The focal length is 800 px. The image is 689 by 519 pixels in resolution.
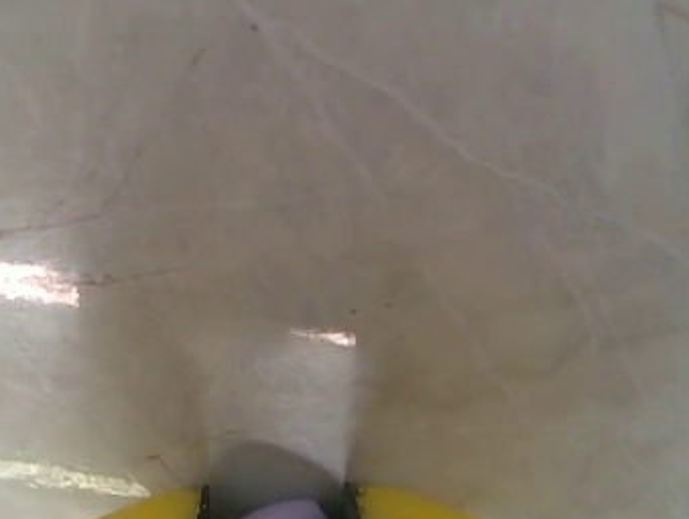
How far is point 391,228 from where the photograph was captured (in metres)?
0.075

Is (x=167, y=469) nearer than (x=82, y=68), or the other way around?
(x=82, y=68)

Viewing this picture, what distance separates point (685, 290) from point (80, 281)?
0.191ft

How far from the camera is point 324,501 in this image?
0.093 m

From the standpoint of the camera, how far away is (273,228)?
75 millimetres

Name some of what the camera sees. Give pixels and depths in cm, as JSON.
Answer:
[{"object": "marbled bench", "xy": [234, 45], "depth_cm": 6.6}]

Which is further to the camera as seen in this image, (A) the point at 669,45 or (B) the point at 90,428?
(B) the point at 90,428

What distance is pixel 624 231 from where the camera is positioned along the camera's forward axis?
75mm

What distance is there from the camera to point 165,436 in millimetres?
88

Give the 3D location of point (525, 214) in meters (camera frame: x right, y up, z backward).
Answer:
(0.016, 0.004, -0.074)

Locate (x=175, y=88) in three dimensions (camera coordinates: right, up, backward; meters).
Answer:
(-0.015, 0.015, -0.068)

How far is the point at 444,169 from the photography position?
0.236ft

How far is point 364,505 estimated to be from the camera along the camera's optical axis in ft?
0.276

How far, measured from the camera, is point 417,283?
0.078 meters

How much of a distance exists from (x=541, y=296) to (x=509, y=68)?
2.3cm
